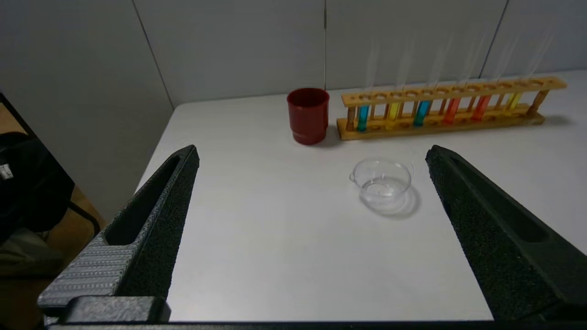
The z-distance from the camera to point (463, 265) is 38.1 centimeters.
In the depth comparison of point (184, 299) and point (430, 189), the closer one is point (184, 299).
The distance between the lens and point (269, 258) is 41.3 centimeters.
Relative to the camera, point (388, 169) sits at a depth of 52.6 centimeters.
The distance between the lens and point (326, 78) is 74.4 centimeters.
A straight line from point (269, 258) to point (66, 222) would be 166.6 centimeters long.
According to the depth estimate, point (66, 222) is 157.7 centimeters from the camera.
